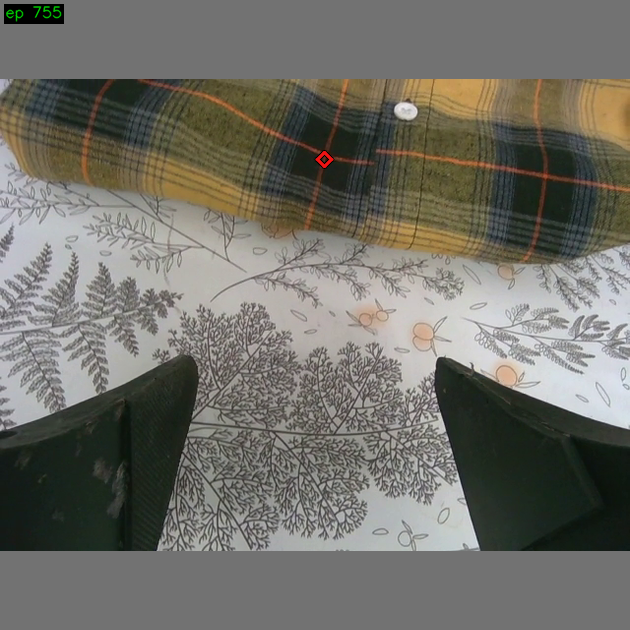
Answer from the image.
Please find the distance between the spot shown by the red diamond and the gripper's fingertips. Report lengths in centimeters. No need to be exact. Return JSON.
{"estimate_cm": 11}
